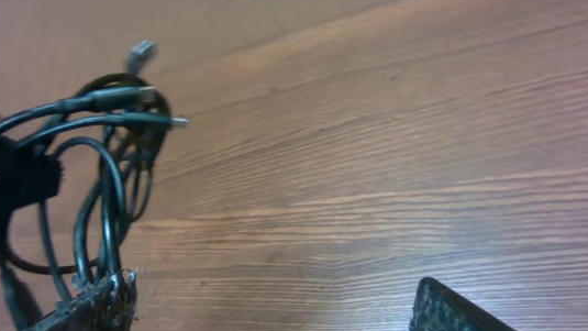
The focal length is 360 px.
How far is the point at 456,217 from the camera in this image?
0.343 meters

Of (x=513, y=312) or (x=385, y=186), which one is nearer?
(x=513, y=312)

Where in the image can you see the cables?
(107,200)

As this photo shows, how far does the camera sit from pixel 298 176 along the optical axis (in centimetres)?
44.2

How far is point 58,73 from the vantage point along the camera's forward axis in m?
0.781

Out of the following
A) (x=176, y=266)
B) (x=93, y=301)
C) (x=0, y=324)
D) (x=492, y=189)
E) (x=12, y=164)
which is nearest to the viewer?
(x=93, y=301)

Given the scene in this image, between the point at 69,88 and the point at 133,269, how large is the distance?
58.5 cm

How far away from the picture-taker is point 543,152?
35.2cm

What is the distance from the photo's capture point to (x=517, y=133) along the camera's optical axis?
37.4 centimetres

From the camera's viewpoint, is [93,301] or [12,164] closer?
[93,301]

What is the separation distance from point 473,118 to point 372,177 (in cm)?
13.1

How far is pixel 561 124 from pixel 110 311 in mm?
425

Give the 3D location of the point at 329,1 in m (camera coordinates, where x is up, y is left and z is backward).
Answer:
(0.282, -0.060, -0.613)

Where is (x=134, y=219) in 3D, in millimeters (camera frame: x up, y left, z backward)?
(-76, 225, -494)

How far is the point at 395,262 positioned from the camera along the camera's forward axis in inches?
13.27

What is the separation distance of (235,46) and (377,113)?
1.199 ft

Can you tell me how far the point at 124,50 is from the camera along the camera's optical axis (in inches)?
28.38

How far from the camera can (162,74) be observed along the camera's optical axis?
29.47 inches
